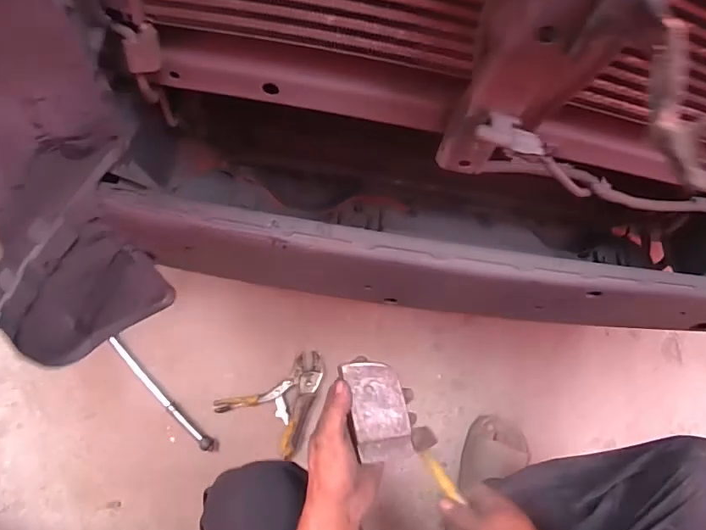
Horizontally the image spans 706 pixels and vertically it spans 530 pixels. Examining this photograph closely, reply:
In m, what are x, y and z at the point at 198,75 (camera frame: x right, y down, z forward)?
(-0.134, -0.148, 0.396)

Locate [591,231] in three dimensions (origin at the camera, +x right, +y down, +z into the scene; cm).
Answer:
(34.8, -4.6, 70.2)

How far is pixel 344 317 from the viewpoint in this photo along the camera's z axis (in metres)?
1.03

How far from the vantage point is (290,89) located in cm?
39.8

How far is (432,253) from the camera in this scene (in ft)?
1.42

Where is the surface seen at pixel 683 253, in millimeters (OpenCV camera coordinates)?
(438, -7, 594)

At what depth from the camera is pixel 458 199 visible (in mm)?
698

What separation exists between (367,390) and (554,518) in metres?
0.33

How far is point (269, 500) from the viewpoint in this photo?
1.580 feet

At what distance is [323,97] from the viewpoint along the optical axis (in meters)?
0.40

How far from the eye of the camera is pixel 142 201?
0.43 meters

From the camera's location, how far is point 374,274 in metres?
0.47

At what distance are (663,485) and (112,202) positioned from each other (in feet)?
2.13

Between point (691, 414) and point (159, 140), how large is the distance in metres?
1.18

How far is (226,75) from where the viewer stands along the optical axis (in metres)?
0.39
